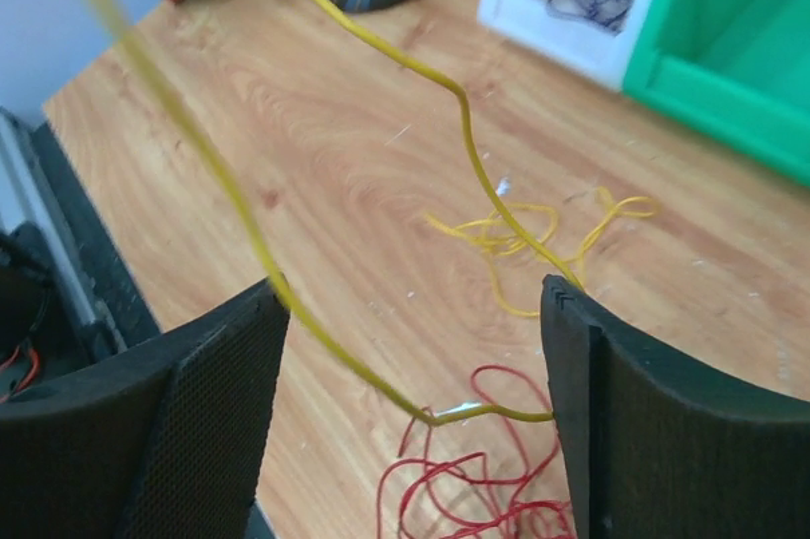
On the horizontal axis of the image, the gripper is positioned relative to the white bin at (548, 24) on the left.
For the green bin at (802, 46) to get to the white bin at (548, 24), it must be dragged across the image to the left.
